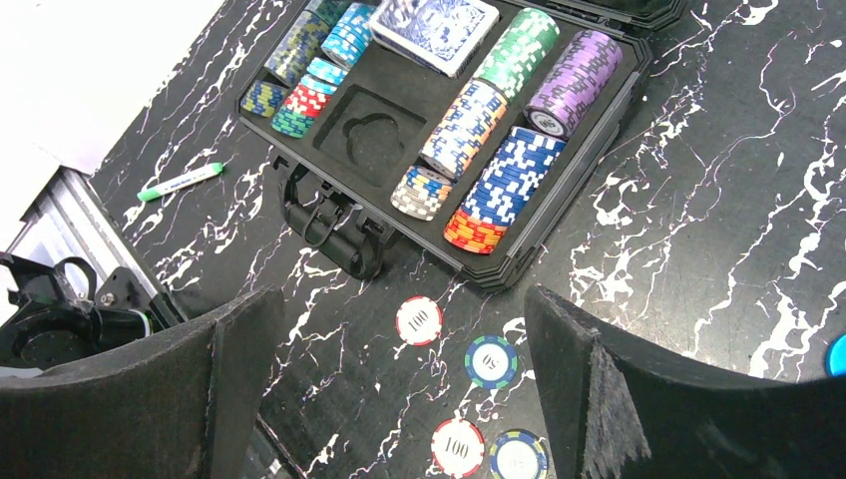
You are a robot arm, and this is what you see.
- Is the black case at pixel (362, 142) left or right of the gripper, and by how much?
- Close to 44 millimetres to the left.
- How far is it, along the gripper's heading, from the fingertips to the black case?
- Close to 238 millimetres.
